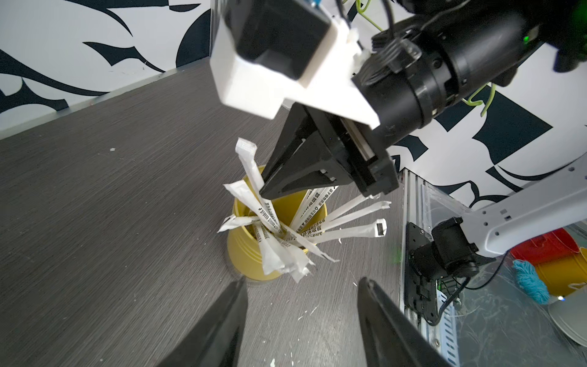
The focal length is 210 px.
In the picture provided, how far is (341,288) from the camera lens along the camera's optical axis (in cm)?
37.7

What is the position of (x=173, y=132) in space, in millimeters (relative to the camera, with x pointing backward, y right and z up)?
(-437, -269, 87)

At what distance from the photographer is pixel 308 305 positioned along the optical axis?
1.113ft

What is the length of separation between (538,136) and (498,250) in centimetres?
38.7

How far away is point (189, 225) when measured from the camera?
0.341 metres

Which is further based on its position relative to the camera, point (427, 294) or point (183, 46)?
point (183, 46)

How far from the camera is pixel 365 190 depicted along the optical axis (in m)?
0.157

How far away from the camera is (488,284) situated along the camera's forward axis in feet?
1.704

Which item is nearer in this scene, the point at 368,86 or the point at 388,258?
the point at 368,86

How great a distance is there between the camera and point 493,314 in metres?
0.469

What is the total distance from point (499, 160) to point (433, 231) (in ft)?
1.169

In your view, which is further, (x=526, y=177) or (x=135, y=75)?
(x=526, y=177)

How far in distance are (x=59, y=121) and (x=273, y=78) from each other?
19.78 inches

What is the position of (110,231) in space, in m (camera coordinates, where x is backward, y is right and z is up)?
(-0.296, -0.274, -0.075)

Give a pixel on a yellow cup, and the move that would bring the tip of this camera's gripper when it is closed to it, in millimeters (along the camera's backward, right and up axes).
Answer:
(246,254), offset (-146, -62, -36)

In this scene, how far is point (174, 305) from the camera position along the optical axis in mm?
275

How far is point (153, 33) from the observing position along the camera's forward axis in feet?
1.533
